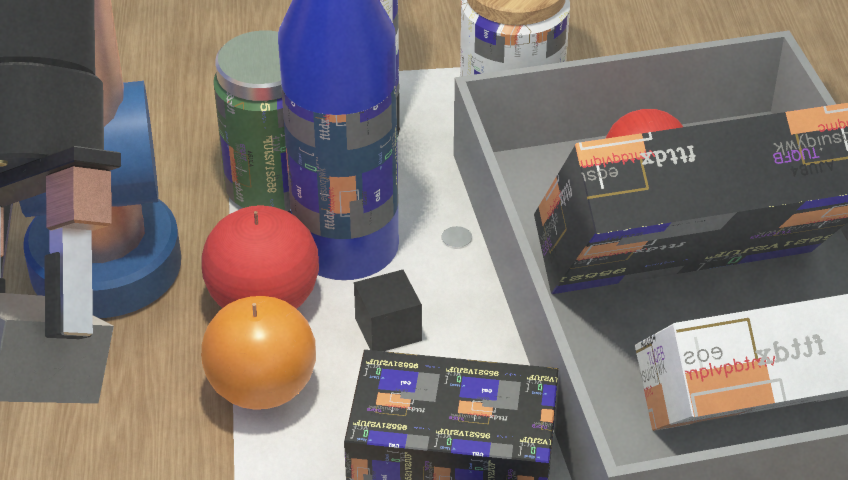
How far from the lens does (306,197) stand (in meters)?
1.150

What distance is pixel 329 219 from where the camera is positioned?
3.787 feet

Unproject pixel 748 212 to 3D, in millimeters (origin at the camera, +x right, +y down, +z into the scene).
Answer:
(202, -17, 1057)

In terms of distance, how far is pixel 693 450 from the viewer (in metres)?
1.077

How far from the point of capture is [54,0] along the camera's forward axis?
66.0 centimetres

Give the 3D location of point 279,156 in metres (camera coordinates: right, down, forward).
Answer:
(-0.102, -0.059, 1.200)

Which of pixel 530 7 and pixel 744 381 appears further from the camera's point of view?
pixel 530 7

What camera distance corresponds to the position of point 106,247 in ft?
3.781

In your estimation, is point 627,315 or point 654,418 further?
point 627,315

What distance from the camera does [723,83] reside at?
1.294 metres

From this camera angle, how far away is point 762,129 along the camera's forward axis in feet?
3.504

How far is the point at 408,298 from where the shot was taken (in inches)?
44.50

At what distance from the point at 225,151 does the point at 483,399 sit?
303 millimetres

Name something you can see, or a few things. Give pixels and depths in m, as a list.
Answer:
- coin (456, 237): 1.222 m
- jar (252, 120): 1.176 m

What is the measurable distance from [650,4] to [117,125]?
0.535m

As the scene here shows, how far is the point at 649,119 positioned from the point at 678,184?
167 mm

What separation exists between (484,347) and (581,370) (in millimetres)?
68
